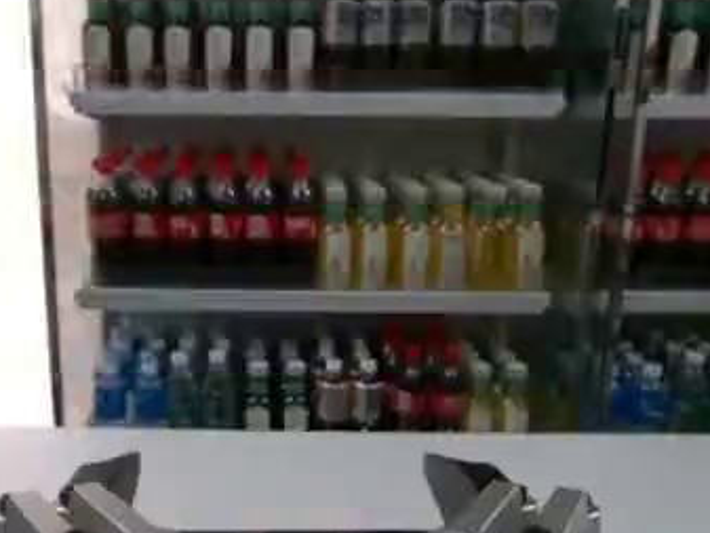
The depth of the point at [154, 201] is 1.25 meters.
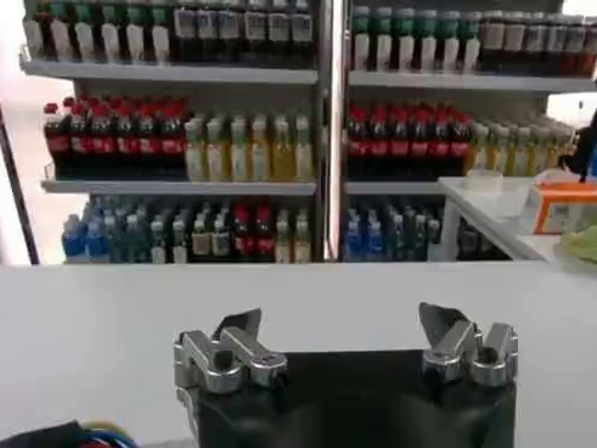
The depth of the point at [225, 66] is 1.27 meters.
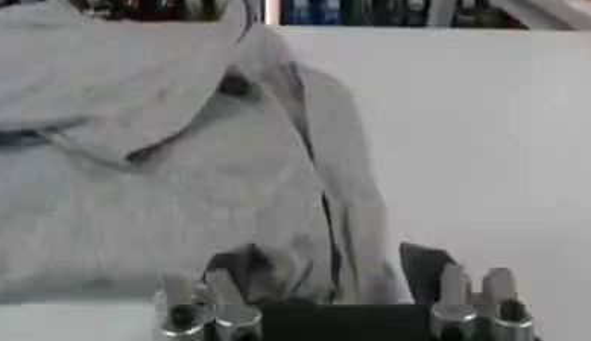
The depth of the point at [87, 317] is 0.20 meters.
